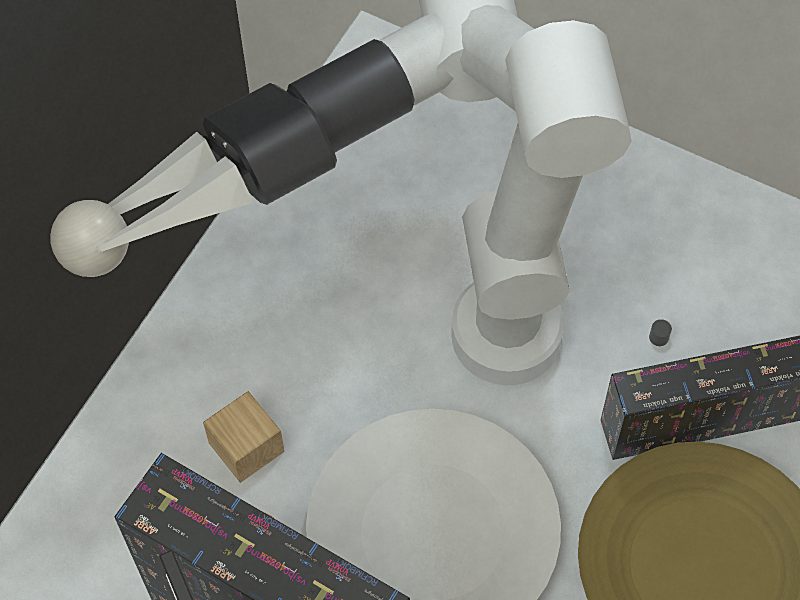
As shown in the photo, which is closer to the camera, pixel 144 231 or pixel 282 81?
pixel 144 231

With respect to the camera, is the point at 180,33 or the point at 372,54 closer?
the point at 372,54

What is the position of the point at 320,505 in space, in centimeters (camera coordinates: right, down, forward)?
(-6.5, 16.9, 134.4)

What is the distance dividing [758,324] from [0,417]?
0.759m

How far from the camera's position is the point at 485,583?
132.4cm

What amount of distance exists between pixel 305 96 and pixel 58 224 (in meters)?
0.203

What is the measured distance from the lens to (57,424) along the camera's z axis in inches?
70.60

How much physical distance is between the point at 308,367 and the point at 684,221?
37.1 centimetres

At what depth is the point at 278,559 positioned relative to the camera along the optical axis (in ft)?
3.420

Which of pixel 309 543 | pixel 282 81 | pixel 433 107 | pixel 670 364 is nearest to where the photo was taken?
pixel 309 543

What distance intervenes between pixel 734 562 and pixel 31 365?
746mm

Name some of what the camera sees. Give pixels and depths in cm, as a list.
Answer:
- ball (86,236): 117.3 cm
- cap (660,332): 141.7 cm

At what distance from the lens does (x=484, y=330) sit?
1386mm

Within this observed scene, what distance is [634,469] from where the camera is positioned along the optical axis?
1356 mm

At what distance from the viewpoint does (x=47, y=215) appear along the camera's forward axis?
1.557 meters

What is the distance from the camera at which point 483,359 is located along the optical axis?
1388 mm

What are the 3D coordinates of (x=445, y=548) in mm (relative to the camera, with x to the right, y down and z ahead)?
(37, 204, 1339)

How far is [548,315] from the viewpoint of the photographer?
1.407 m
